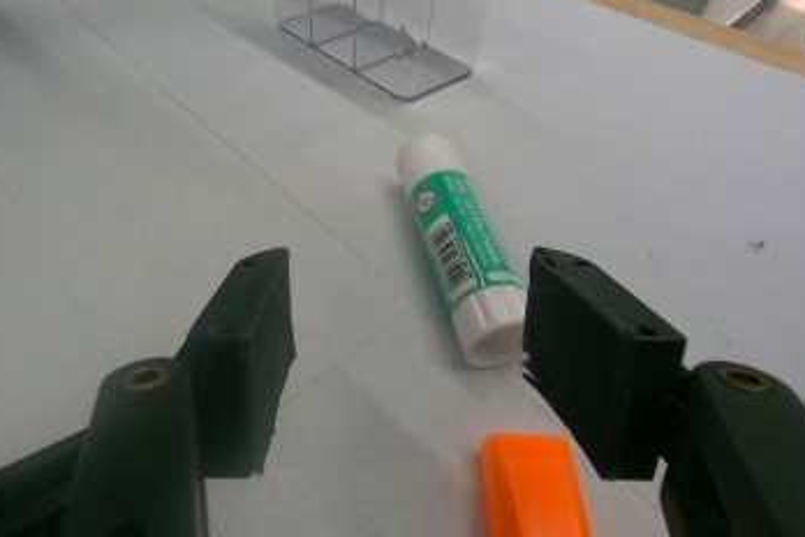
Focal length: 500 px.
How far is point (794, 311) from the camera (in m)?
0.18
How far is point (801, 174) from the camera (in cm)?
23.7
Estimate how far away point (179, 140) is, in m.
0.25
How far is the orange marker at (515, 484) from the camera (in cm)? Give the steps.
Real size ≈ 2.4 cm
Edge pixels: (482, 484), (579, 484)
Size in pixels = 579 - 482 = 97 px
Depth = focal length · real size / size in pixels = 500 · 2.4 / 97 = 12.4 cm
